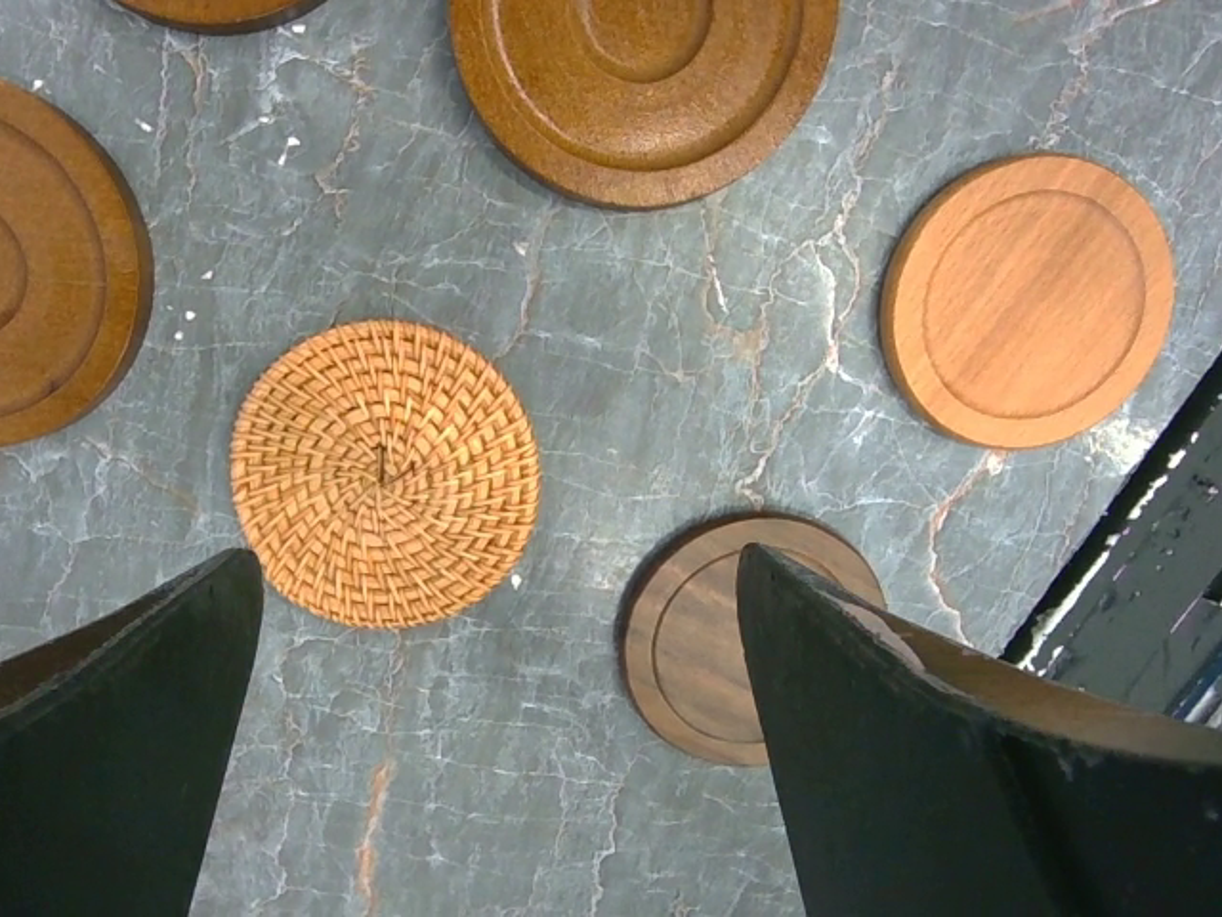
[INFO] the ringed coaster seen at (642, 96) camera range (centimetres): 24
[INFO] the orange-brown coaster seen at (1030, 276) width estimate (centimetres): 9
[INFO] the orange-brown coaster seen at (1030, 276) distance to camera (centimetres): 25
